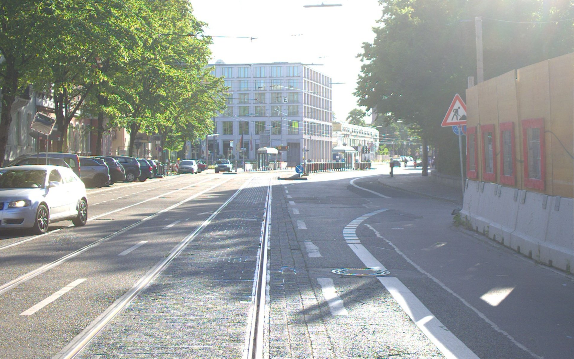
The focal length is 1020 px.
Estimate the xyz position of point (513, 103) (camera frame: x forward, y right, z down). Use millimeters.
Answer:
(18416, 4105, -1292)

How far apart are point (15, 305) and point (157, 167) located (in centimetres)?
6102

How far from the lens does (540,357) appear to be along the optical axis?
7.78 metres

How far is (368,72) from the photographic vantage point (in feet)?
226

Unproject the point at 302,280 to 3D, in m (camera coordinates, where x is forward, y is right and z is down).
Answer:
(12.21, 0.21, 1.24)

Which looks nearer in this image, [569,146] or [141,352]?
[141,352]

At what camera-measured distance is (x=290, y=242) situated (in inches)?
691

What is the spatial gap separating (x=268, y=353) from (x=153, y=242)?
33.2ft

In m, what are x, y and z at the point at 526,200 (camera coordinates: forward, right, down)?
(17.26, 4.07, 0.41)

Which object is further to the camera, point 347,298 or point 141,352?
point 347,298

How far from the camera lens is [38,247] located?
16804mm

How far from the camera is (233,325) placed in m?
9.03

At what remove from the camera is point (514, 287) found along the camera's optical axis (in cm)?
1193

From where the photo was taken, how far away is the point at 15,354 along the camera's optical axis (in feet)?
25.4

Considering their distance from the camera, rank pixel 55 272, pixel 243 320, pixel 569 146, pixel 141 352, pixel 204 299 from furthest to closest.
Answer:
1. pixel 569 146
2. pixel 55 272
3. pixel 204 299
4. pixel 243 320
5. pixel 141 352

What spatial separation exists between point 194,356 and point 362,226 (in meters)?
13.6

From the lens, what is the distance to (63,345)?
8.17m

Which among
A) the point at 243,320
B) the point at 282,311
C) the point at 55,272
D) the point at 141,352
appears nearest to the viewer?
the point at 141,352

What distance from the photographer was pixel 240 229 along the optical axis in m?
20.6

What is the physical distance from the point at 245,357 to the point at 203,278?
189 inches

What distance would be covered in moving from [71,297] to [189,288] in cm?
135

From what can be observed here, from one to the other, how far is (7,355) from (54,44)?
30.3 meters
